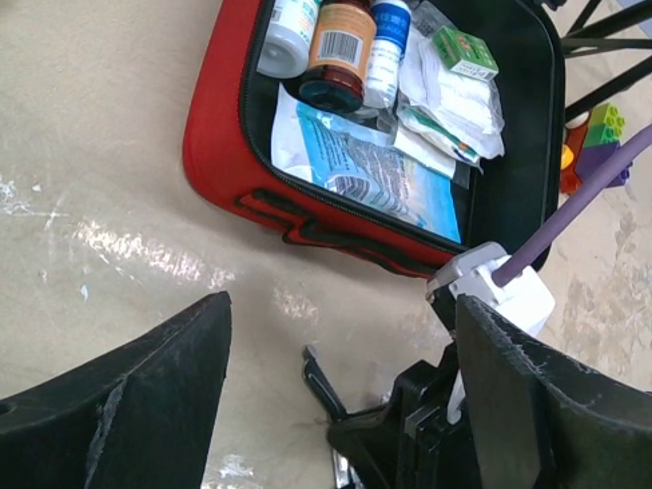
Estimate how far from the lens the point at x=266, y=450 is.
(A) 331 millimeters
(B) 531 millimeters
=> A
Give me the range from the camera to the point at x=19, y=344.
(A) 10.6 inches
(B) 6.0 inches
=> A
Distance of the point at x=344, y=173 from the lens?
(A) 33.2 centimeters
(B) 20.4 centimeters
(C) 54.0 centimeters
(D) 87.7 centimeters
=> A
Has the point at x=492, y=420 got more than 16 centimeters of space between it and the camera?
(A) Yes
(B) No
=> B
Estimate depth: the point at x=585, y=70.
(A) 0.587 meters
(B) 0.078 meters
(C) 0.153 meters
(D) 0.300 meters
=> A
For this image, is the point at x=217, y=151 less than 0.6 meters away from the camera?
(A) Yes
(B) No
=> A
